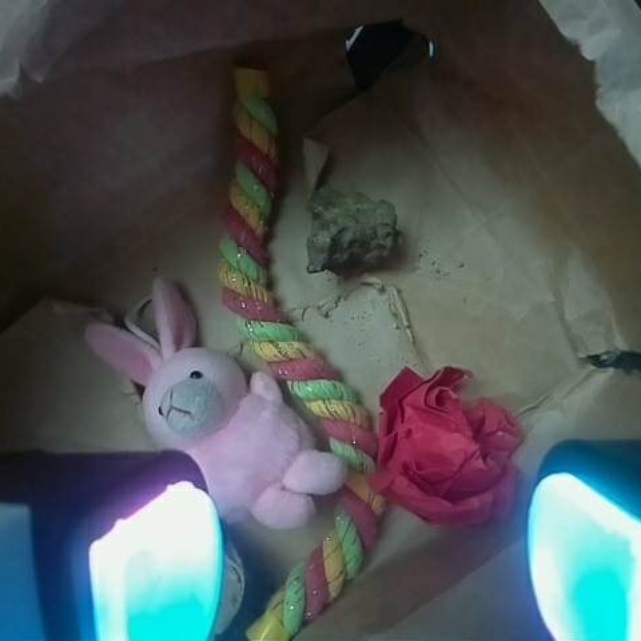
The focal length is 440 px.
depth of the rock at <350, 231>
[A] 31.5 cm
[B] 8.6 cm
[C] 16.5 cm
C
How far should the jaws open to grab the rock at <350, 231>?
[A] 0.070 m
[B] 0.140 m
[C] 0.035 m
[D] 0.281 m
C
